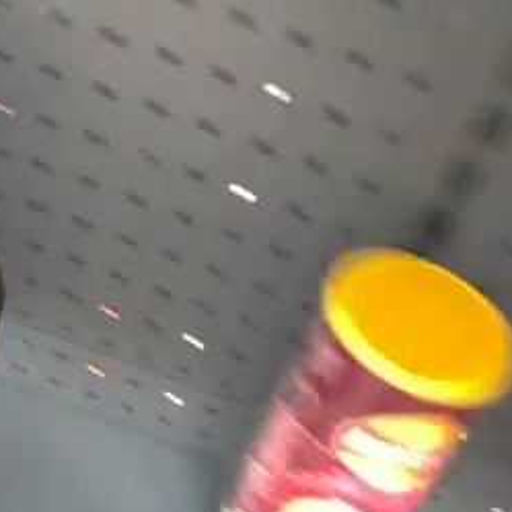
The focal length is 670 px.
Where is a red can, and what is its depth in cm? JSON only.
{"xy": [410, 360], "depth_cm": 25.2}
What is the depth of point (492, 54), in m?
0.27
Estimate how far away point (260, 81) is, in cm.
29.2
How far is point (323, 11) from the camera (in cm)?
26.9
